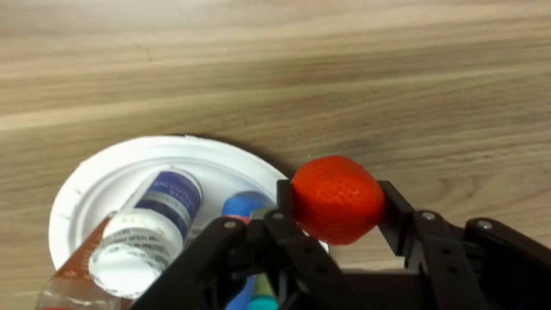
Which has the lower depth value, the orange toy @ column 338, row 202 or the spot at column 530, row 163?
=> orange toy @ column 338, row 202
Which has the lower depth value, the spot at column 531, row 72 or the spot at column 162, row 227?
=> spot at column 162, row 227
Which has the lower depth value, the spot at column 346, row 200 or the spot at column 500, row 168?
=> spot at column 346, row 200
Which has the lower depth value, the spot at column 223, row 59 or the spot at column 109, row 232?
=> spot at column 109, row 232
